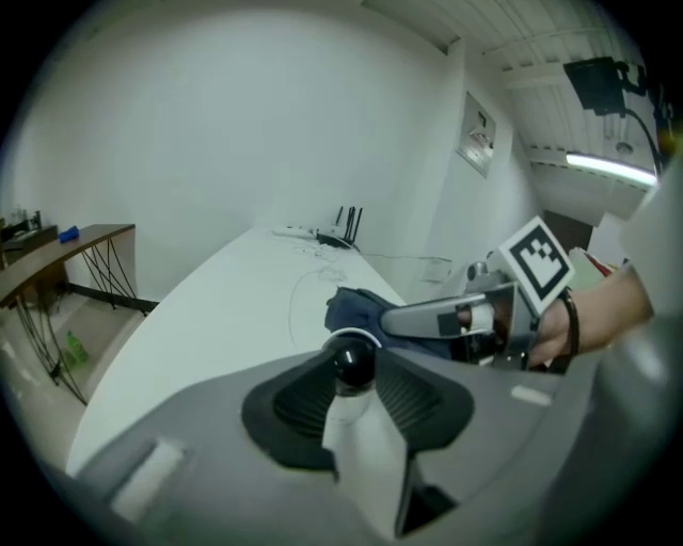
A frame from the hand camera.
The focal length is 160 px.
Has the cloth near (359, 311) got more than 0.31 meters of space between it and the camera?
No.

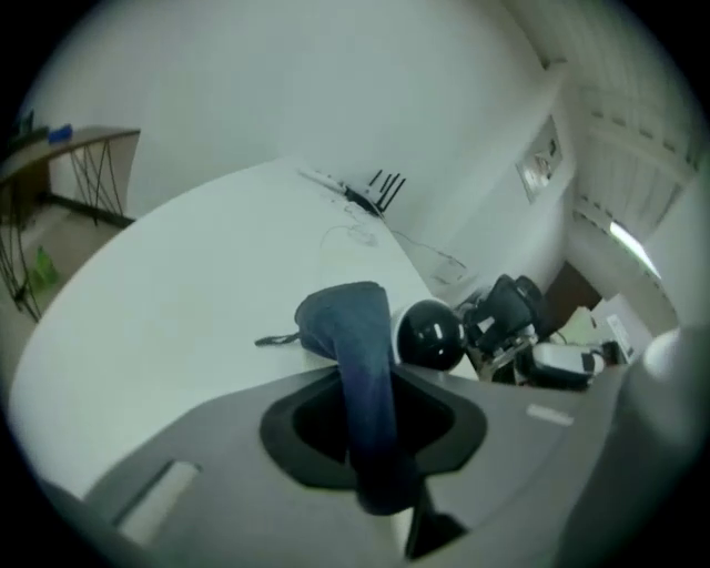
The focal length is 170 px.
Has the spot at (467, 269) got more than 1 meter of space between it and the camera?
Yes.

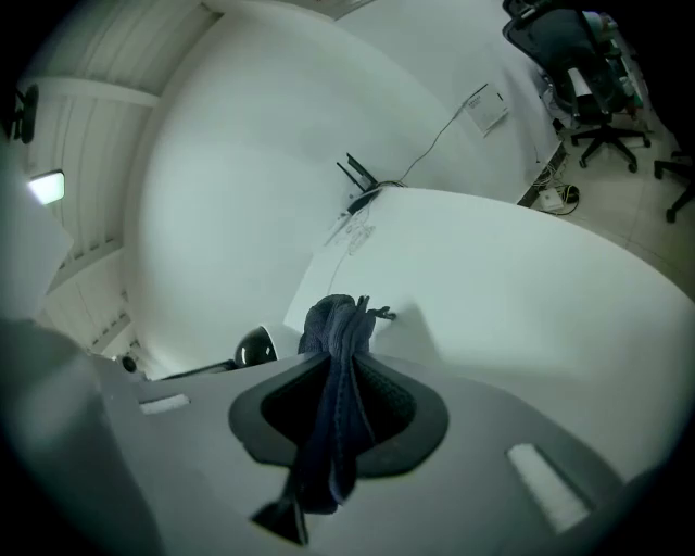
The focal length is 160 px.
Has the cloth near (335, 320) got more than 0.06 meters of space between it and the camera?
Yes.

